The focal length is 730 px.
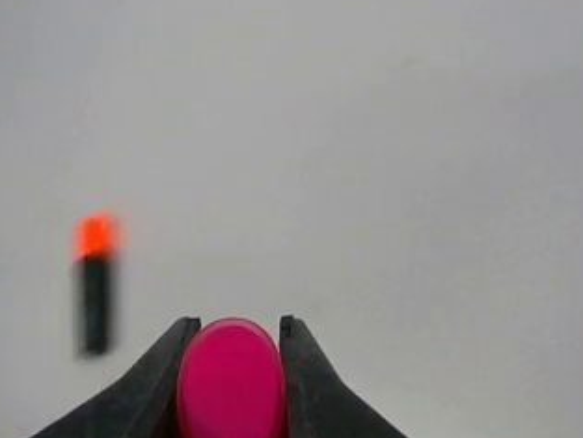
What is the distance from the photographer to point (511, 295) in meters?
0.38

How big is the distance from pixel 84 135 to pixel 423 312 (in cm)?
33.6

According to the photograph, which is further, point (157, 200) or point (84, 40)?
point (84, 40)

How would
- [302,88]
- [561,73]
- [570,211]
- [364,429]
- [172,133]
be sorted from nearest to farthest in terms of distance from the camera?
[364,429]
[570,211]
[561,73]
[302,88]
[172,133]

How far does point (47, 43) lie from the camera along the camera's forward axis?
68.2cm

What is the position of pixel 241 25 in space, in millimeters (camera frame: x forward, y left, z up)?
(568, 39, 149)

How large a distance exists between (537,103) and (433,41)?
0.284 ft

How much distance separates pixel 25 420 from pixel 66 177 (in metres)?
0.20

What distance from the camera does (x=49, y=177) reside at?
599 millimetres

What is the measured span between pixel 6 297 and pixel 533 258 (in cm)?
39.4

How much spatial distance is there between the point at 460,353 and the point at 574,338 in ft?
0.18

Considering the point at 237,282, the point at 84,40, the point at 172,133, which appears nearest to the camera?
the point at 237,282

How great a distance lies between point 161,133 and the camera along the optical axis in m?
0.56

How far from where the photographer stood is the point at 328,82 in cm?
50.2

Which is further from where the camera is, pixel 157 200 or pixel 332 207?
pixel 157 200

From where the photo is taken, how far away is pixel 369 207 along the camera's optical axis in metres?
0.45

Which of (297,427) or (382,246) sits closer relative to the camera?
(297,427)

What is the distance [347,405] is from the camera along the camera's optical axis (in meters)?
0.10

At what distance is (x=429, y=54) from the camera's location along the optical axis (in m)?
0.47

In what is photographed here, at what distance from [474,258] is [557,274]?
0.04m

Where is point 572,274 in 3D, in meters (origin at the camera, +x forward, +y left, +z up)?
(0.373, -0.142, -0.029)

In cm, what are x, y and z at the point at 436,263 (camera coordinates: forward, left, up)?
(41.0, -8.0, -2.5)

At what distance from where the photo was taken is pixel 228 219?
0.49 metres
